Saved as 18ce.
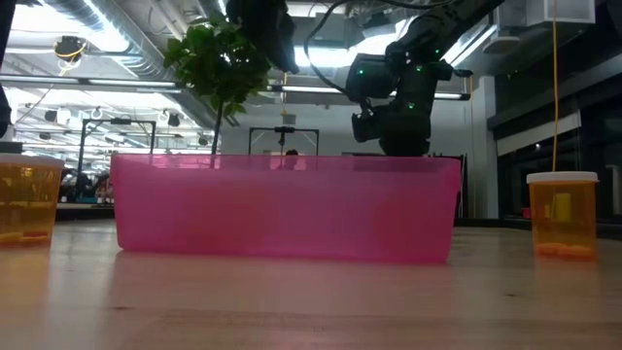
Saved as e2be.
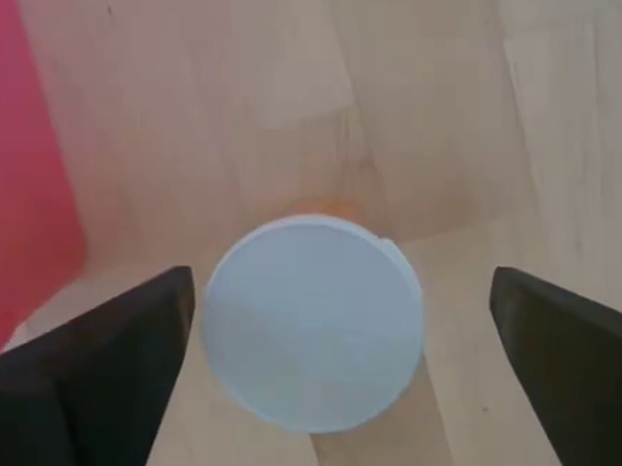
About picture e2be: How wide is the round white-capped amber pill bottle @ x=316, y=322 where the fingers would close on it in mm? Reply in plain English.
Probably around 44 mm.
